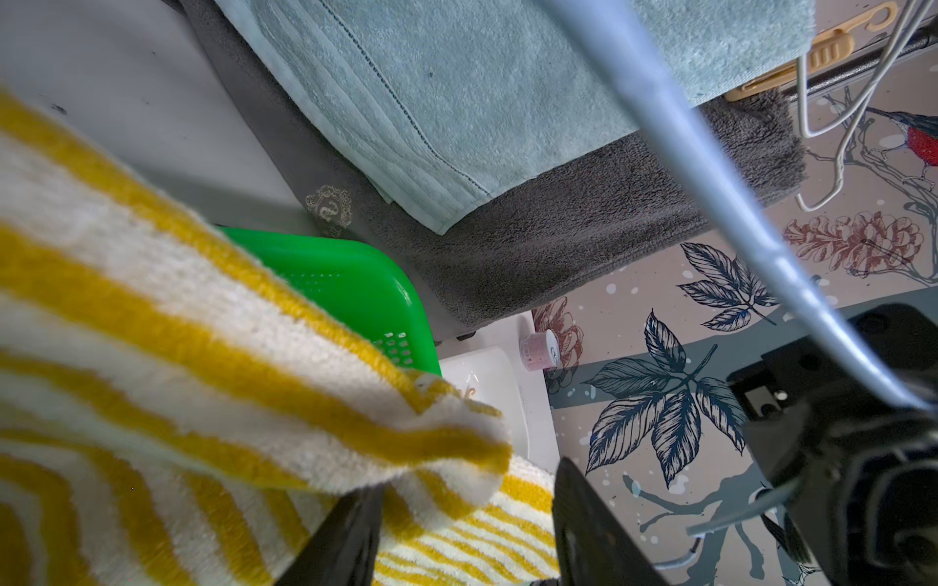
How far is the dark grey towel at [604, 210] displaced vertically from the end effector's aim, in the end effector frame?
Answer: Up 18 mm
how far is the tan clothespin off the gripper line vertically in the hand cam
(a) up 118 mm
(b) down 118 mm
Answer: (a) up 118 mm
pointing at the light blue towel at [454, 94]: required horizontal and vertical move
(a) left 8 mm, down 96 mm
(b) left 8 mm, up 96 mm
Answer: (b) left 8 mm, up 96 mm
Is the dark grey towel at [604, 210] leftwards compared to the claw?
(a) No
(b) Yes
Answer: (a) No
How much lateral travel brings the tool tip in line with the tan clothespin?
(a) left 208 mm
(b) right 208 mm
Answer: (b) right 208 mm
What forward advance puts the fingertips level with the light blue towel at [454, 94]?
(a) 182 mm
(b) 117 mm
(c) 283 mm
(d) 75 mm
Answer: (a) 182 mm
